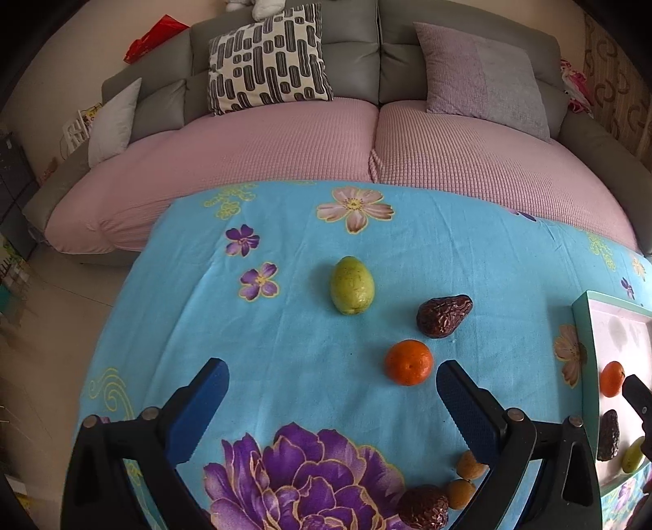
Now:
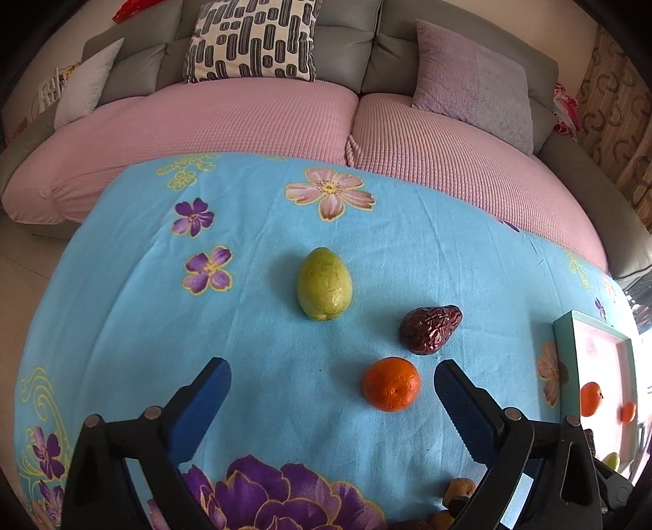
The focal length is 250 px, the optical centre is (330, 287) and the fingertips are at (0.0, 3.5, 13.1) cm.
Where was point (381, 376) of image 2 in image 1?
[397, 354]
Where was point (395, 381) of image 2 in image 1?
[409, 358]
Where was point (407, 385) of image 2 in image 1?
[419, 361]
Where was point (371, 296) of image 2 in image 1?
[393, 292]
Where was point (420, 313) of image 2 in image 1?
[431, 303]
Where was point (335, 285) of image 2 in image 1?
[359, 285]
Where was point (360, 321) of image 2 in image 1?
[383, 313]
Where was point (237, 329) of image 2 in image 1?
[284, 325]
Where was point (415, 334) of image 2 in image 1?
[427, 320]
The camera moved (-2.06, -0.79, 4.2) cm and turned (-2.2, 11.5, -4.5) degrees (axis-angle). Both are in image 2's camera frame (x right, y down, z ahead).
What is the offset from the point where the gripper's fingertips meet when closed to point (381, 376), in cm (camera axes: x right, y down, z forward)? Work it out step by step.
Same point in image 1: (397, 354)
Lens distortion: small
Without the rotation = (397, 354) rotated by (2.2, -11.5, 4.5) degrees = (340, 345)
Disparity in x = 340 - 381 = -41 px
Pixels from centre = 340 - 330 = 10 px
Depth = (focal length * move right - pixels from centre * move ahead) / disparity = (250 * (-2.06) - 10 * 4.2) / (-41) = (-515 - 42) / (-41) = -557 / (-41) = 13.6 cm
Right of the camera ≈ 2.9 cm
Down from the camera ≈ 5.1 cm
From the fingertips = (right, down, depth) - fingertips = (2.9, 5.1, 13.6) - (0.0, 3.5, 13.1) = (2.9, 1.6, 0.5) cm
Would closing now pinch that exact spot? maybe
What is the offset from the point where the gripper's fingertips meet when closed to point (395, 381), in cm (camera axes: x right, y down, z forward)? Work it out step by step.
Same point in image 1: (409, 358)
Lens distortion: small
Without the rotation = (409, 358) rotated by (2.2, -11.5, 4.5) degrees = (351, 349)
Disparity in x = 351 - 395 = -44 px
Pixels from centre = 351 - 330 = 21 px
Depth = (focal length * move right - pixels from centre * move ahead) / disparity = (250 * (-2.06) - 21 * 4.2) / (-44) = (-515 - 88.2) / (-44) = -603.2 / (-44) = 13.7 cm
Right of the camera ≈ 3.9 cm
Down from the camera ≈ 5.6 cm
From the fingertips = (right, down, depth) - fingertips = (3.9, 5.6, 13.7) - (0.0, 3.5, 13.1) = (3.9, 2.1, 0.6) cm
Would closing now pinch that exact spot? no
